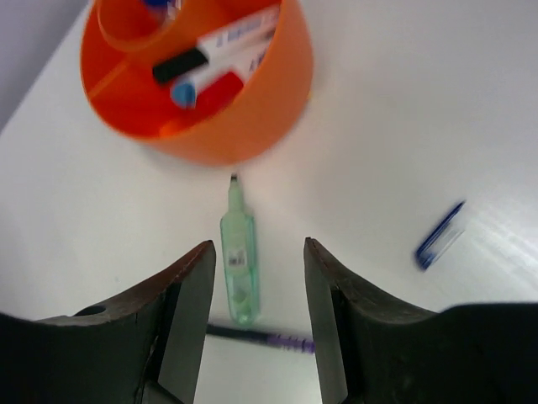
Give me the longest visible dimension of the green marker. Measure in centimeters. A rough figure will do. Return JSON.
Answer: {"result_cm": 12}
For a 5 cm opening, is the green marker narrow enough? Return JSON.
Answer: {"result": true}
Estimate the real-world distance between the orange cup near column 123, row 94 and the green marker near column 238, row 236. Measure in centimeters. A rough figure will do. Return JSON.
Answer: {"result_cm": 13}
